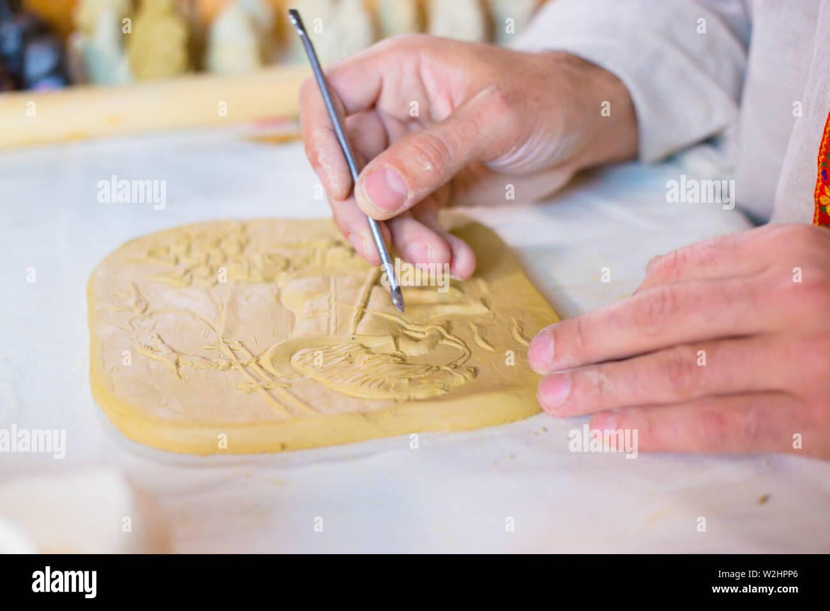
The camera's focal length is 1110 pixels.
1. Who's closer to the camera, point (7, 173) or point (580, 433)?
point (580, 433)
2. Estimate the camera's range to point (462, 190).
58.8cm
3. How far is the metal carving tool seen at (348, 155) from me, looking through this camera?
51.4cm
4. Can you tell how far the beige clay seen at (301, 342) is from the camera?
45.5cm
5. What distance separates the beige clay seen at (301, 342) from the metal carving tool seen at (348, 155)?
10.4cm
6. Tell me how far into the scene point (508, 221) sits, measured from the camera.
58.8cm
7. how far is it point (7, 173) to point (508, 221)
29.0cm
8. Find the distance between point (462, 190) and point (580, 433).
20.0cm
